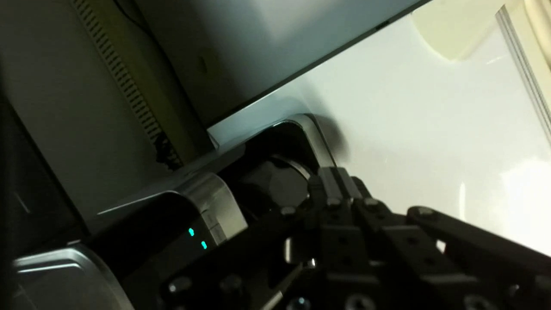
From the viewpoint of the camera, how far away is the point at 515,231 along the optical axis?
0.437 m

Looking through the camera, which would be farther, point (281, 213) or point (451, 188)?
point (451, 188)

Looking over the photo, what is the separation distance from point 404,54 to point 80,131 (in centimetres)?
60.1

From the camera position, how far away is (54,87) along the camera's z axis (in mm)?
622

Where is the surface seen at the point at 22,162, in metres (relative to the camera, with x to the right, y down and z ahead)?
(-0.420, 0.010, 0.522)

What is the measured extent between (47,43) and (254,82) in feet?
1.427

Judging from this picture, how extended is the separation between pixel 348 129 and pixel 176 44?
55.7 centimetres

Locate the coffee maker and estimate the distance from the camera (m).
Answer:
(171,221), 0.261 m

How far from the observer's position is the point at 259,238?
0.105m

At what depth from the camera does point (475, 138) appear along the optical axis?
0.421m

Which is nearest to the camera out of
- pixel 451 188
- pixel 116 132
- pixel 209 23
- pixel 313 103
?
pixel 451 188

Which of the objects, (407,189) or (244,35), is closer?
(407,189)

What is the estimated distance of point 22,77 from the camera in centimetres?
58.3

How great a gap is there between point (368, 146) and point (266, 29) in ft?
1.174

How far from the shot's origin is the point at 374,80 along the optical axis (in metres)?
0.460

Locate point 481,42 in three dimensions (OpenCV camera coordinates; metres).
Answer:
(0.245, -0.137, 0.379)

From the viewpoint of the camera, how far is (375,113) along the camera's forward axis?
0.475m

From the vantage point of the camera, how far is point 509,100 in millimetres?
386
